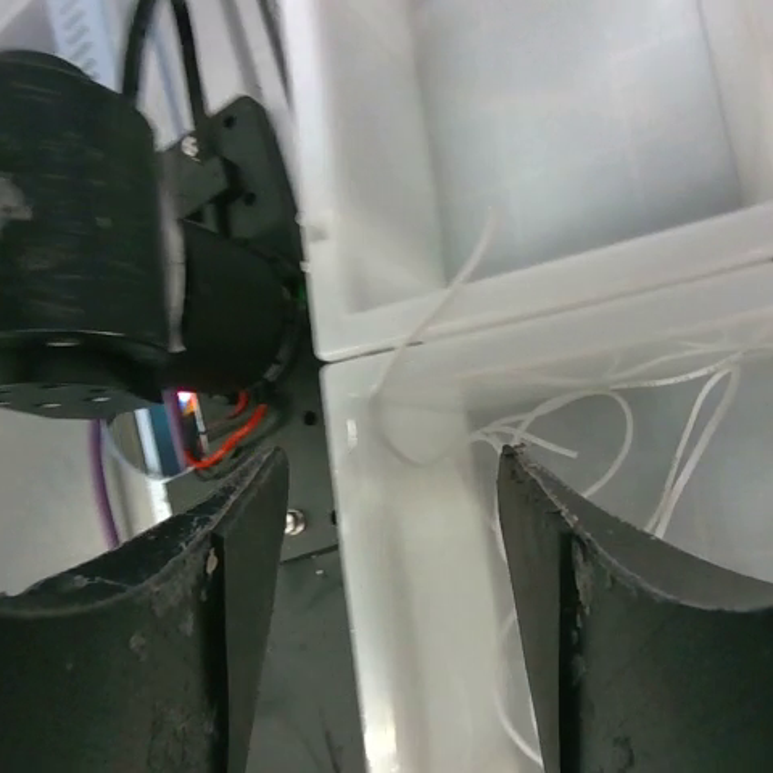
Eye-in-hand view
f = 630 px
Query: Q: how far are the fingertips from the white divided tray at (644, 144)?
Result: 13.8 centimeters
